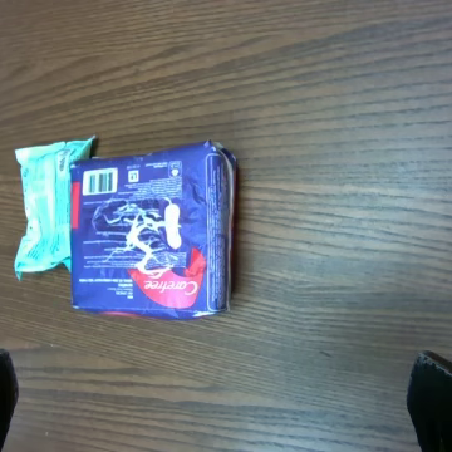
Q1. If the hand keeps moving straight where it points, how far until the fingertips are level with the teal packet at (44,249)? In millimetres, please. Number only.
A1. 252

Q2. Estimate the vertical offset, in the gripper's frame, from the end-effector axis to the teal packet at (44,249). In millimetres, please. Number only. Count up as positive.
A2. -102

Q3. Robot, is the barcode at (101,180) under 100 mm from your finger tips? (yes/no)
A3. no

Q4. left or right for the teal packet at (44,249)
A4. left

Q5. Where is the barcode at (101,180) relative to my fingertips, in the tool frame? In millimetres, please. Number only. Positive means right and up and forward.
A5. (-85, -27, 225)

